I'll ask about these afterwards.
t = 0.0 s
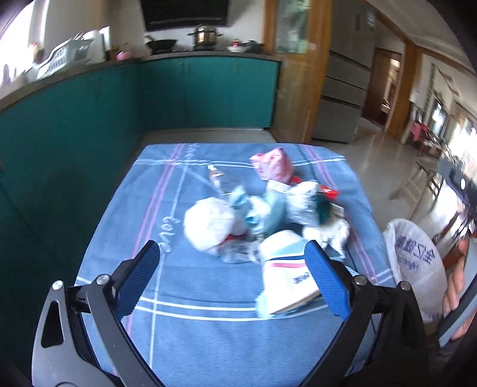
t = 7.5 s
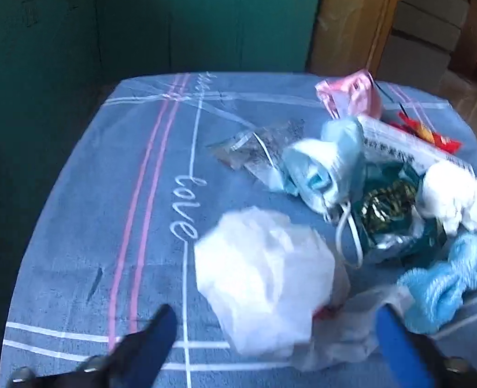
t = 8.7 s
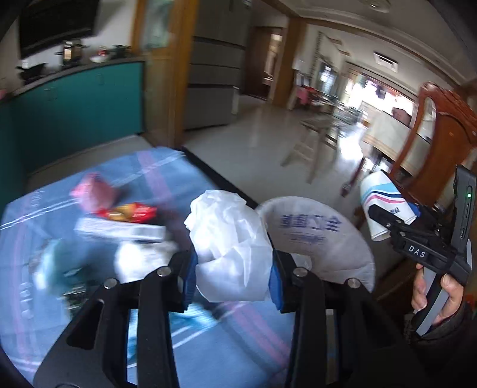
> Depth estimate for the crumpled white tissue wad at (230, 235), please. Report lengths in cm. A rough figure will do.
By my estimate, the crumpled white tissue wad at (230, 235) is 10 centimetres from the camera.
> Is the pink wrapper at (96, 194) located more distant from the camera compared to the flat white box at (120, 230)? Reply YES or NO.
YES.
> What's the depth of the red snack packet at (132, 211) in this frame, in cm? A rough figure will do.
From the lens, the red snack packet at (132, 211) is about 23 centimetres away.
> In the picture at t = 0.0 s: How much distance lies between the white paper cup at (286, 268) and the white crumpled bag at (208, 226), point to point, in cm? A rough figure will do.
Measured in 3D, the distance from the white paper cup at (286, 268) to the white crumpled bag at (208, 226) is 10 centimetres.
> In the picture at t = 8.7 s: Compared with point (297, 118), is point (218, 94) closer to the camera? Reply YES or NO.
YES.
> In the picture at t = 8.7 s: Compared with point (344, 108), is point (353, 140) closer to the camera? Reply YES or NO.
YES.
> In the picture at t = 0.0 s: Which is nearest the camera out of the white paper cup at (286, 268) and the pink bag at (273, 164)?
The white paper cup at (286, 268) and the pink bag at (273, 164) differ in depth, and the closer of them is the white paper cup.
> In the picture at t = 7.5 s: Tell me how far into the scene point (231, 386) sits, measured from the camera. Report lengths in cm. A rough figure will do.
The picture puts point (231, 386) at a depth of 12 centimetres.
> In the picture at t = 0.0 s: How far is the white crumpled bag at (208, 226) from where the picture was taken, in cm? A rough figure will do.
The estimated depth of the white crumpled bag at (208, 226) from the camera is 20 centimetres.
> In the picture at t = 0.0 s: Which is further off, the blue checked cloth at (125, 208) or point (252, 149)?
Comparing the blue checked cloth at (125, 208) with point (252, 149), the object at greater depth is point (252, 149).
